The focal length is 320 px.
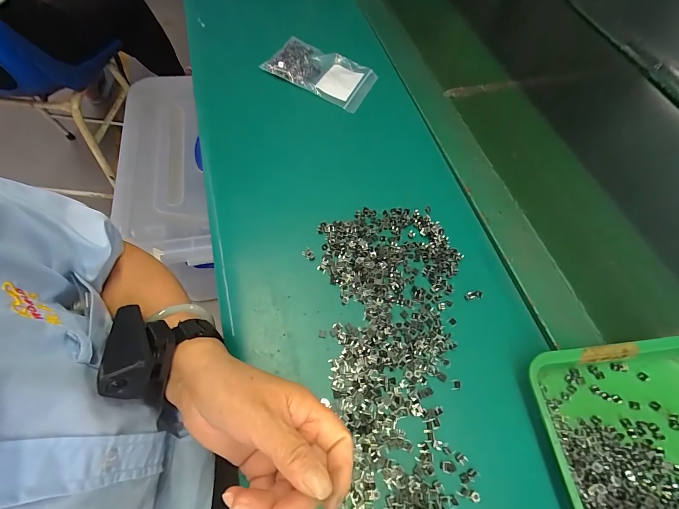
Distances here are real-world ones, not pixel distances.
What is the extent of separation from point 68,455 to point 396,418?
0.222 metres

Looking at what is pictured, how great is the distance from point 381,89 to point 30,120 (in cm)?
145.1

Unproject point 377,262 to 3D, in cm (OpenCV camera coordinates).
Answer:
(4.0, 0.9, 33.0)

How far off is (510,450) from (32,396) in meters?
0.329

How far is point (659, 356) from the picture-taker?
1.000 ft

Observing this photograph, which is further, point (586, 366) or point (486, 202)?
point (486, 202)

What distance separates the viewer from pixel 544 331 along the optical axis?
324mm

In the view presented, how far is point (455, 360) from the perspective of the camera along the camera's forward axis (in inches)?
11.74

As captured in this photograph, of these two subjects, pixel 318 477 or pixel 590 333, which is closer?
pixel 318 477

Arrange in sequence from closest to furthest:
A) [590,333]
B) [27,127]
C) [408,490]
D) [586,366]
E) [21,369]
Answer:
1. [21,369]
2. [408,490]
3. [586,366]
4. [590,333]
5. [27,127]

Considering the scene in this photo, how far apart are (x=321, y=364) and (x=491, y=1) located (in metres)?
0.906

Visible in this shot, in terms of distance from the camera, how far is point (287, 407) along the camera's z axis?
21.3 cm

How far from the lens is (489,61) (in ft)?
3.205

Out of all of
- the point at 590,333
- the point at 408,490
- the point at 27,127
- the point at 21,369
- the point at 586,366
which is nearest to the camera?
the point at 21,369

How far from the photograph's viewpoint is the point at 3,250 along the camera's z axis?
0.196 meters

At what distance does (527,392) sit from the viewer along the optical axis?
0.922 feet

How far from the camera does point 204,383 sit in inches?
8.43

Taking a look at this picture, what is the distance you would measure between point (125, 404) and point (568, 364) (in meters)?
0.364

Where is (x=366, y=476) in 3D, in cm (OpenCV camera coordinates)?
(2.1, 17.1, 24.5)

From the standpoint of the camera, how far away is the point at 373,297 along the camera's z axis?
1.033ft

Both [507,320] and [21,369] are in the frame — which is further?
[507,320]

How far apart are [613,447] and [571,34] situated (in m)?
1.117

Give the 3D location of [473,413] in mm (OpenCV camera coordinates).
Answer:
(116, 138, 277)
